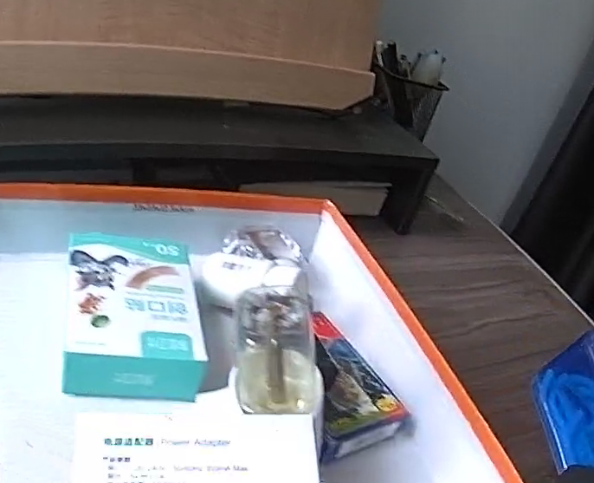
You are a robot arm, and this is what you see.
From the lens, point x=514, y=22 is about 31.3 inches away.
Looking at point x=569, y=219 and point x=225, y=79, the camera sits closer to point x=225, y=79.
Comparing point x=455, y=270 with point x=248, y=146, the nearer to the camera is point x=248, y=146.
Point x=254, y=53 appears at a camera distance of 19.0 inches.
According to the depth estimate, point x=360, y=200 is 21.8 inches from the camera.
